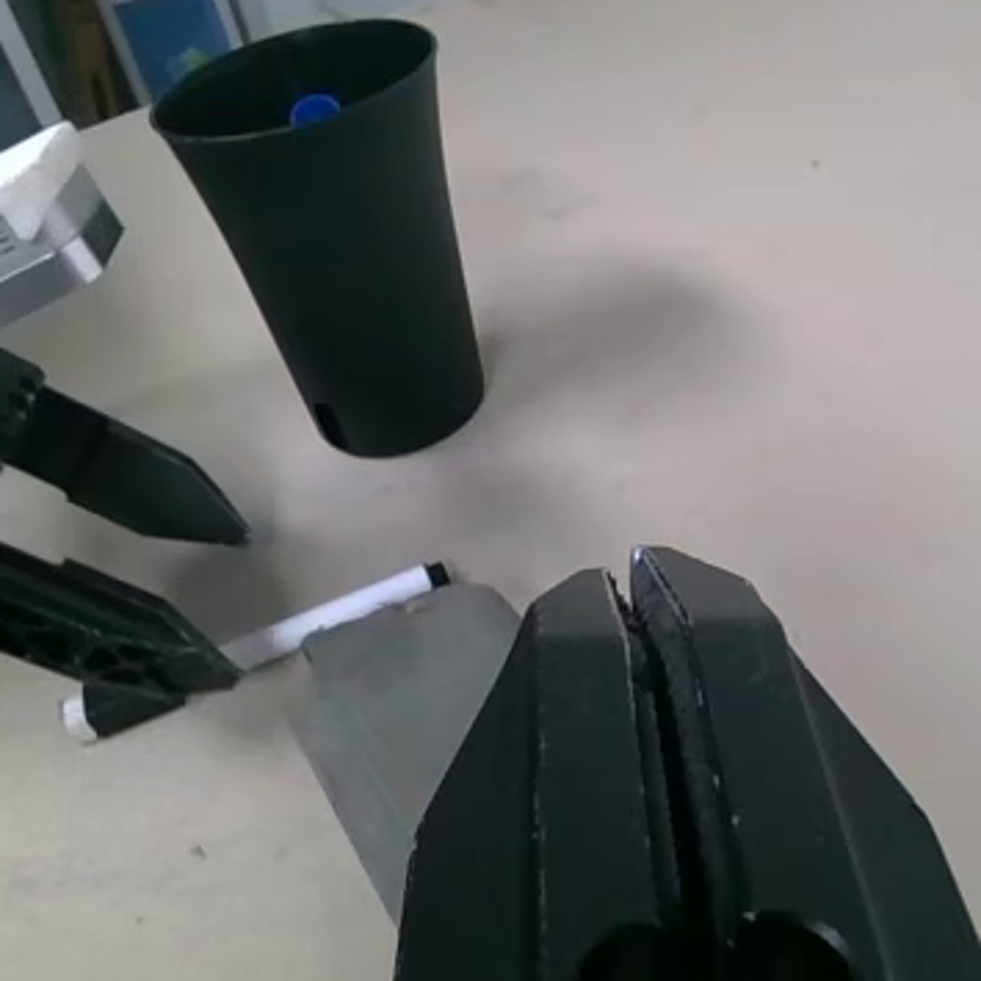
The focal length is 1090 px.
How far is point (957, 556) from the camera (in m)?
0.271
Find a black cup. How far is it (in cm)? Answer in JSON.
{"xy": [302, 134], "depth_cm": 27.4}
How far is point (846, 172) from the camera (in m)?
0.430
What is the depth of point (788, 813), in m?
0.063
